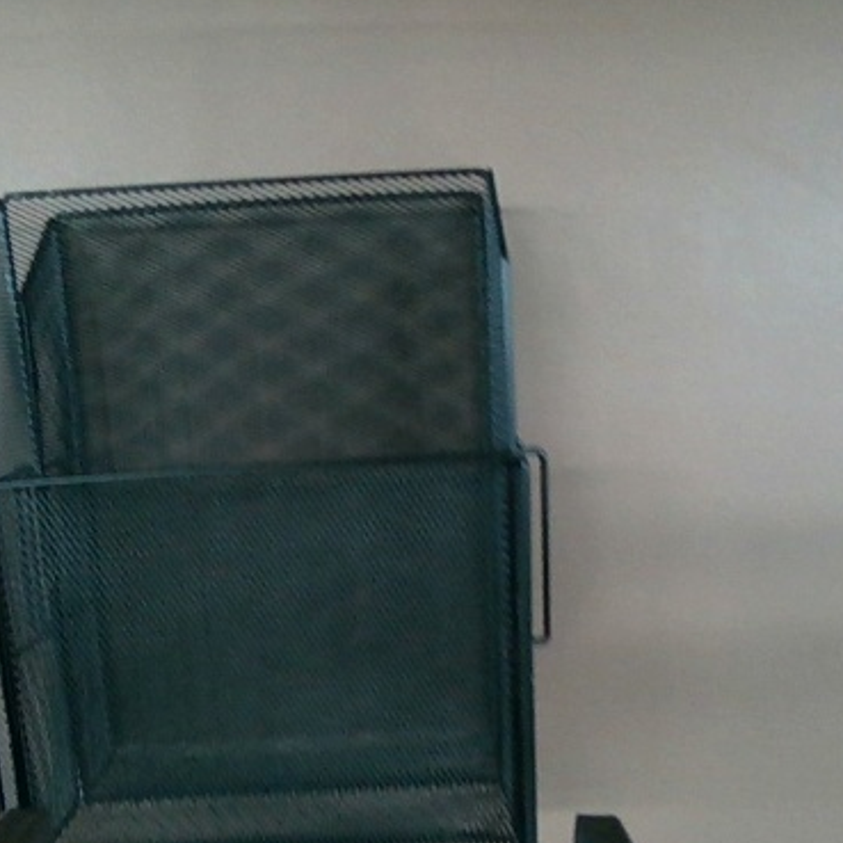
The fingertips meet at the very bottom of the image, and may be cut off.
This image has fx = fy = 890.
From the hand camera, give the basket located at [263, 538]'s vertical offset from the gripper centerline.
Up: 0.4 centimeters

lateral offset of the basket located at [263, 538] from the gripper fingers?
Left: 5.5 centimeters

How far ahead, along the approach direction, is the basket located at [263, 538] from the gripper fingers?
Around 36.3 centimeters

